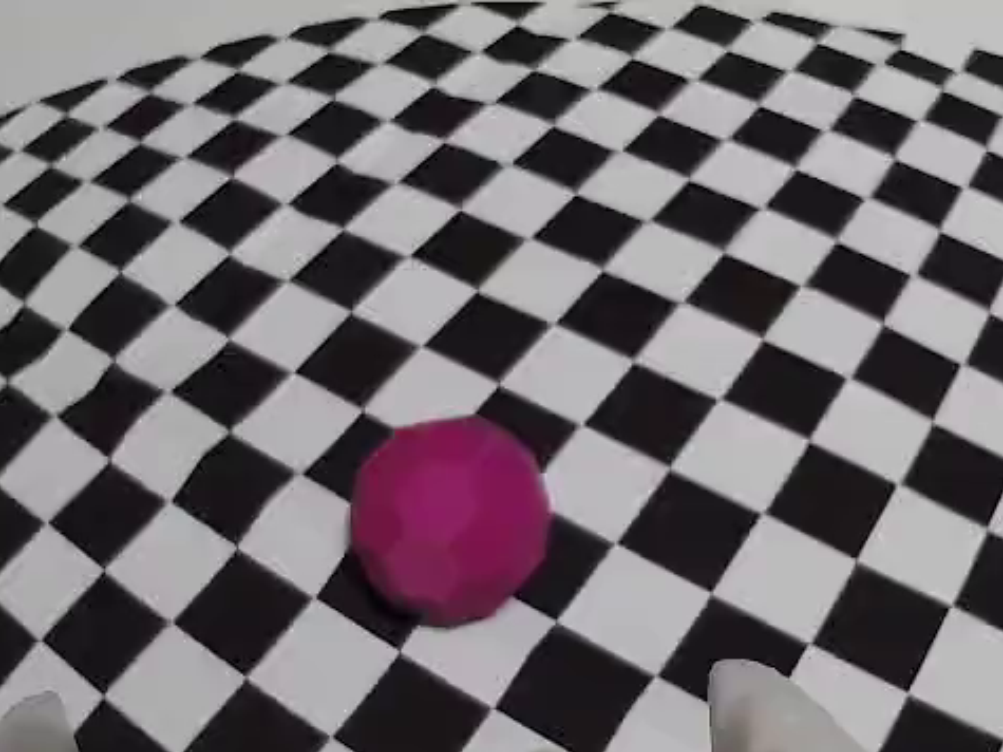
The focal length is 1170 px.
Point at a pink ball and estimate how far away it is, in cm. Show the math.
Location: (448, 497)
Edges: (377, 589), (521, 445)
Size in the image = √((521 - 377)² + (589 - 445)²) = 204 px
Actual size ≈ 3.4 cm
Depth = focal length · actual size / size in the image = 1170 · 3.4 / 204 = 19.5 cm
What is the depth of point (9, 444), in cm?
22.6
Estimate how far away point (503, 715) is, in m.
0.20
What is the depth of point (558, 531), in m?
0.22
